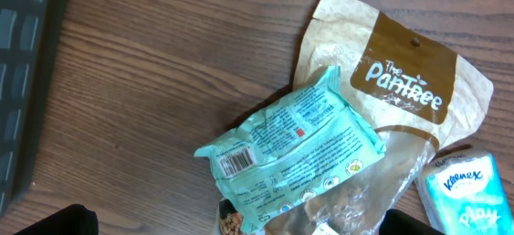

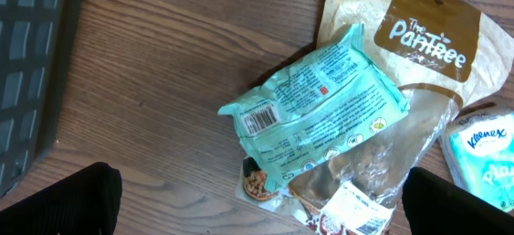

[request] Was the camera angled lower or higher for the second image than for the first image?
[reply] Lower.
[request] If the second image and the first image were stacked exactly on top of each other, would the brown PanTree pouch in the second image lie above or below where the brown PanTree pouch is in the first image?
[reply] Above.
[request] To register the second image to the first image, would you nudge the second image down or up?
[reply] Down.
